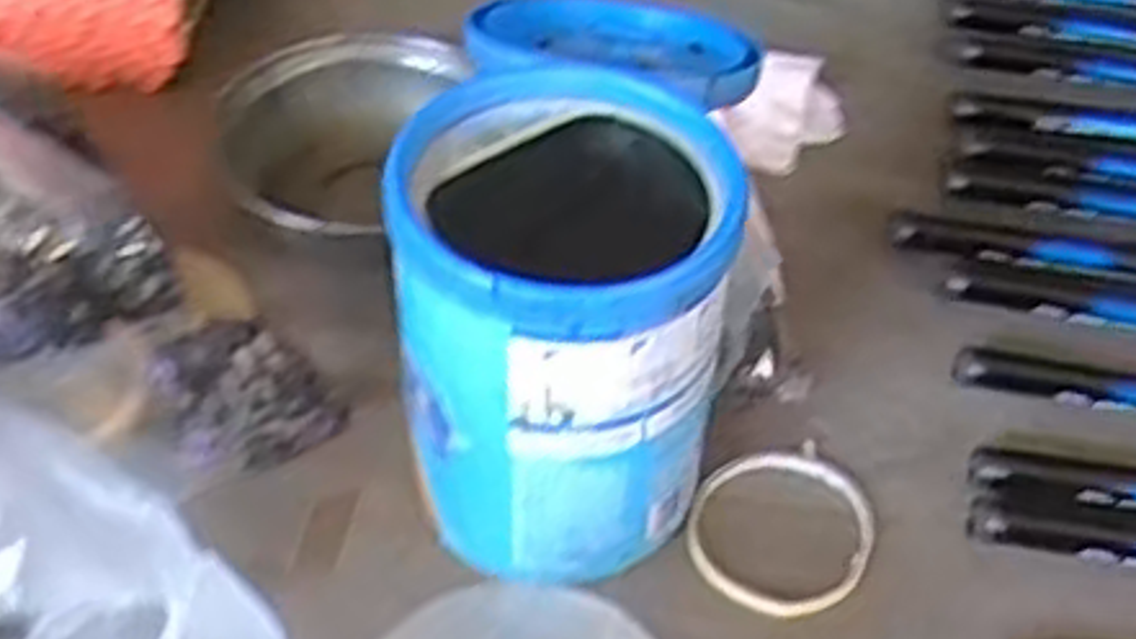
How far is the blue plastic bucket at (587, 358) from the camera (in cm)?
58.6
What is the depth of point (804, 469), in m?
0.632
